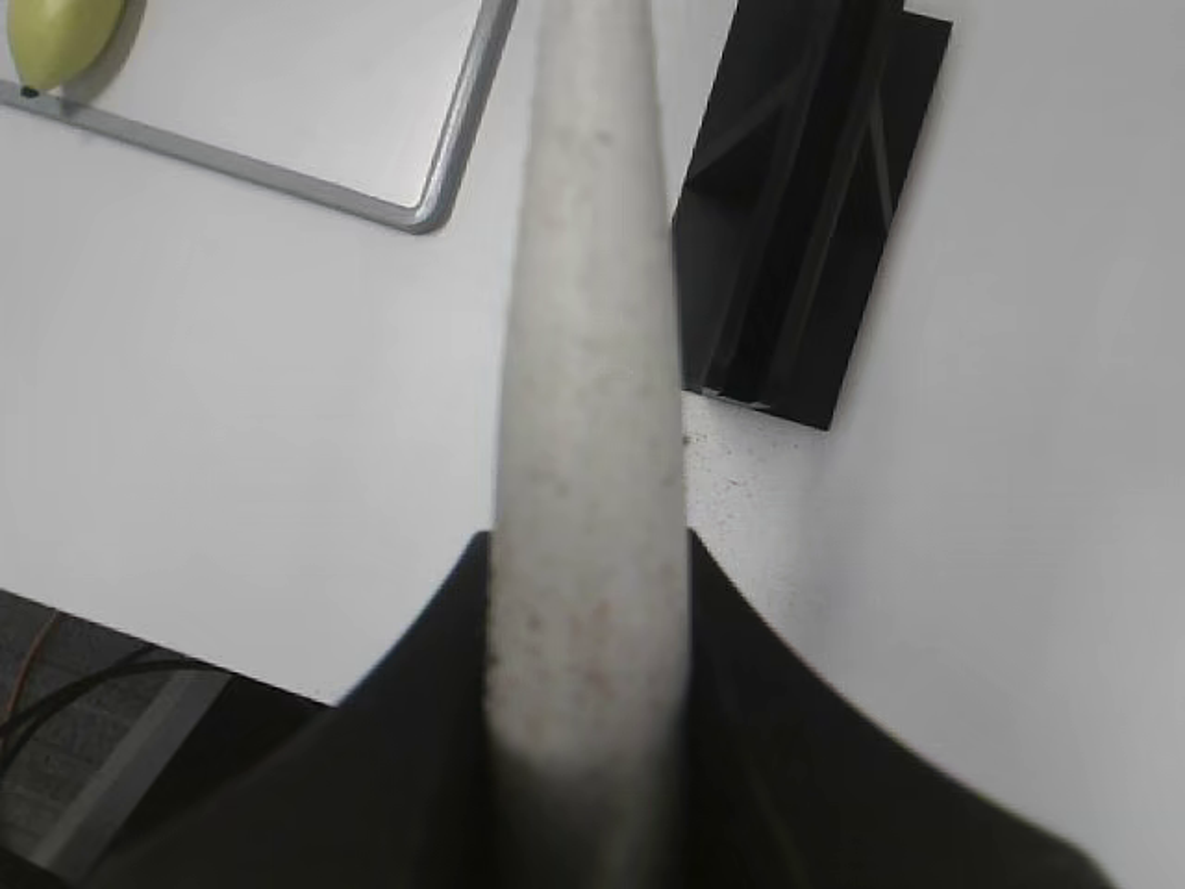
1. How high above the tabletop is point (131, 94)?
0.0 centimeters
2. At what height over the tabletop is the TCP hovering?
23.3 centimeters
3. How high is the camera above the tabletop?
35.3 centimeters
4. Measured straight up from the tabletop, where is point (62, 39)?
3.0 centimeters
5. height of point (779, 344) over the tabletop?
11.6 centimeters
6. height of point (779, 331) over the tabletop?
11.7 centimeters
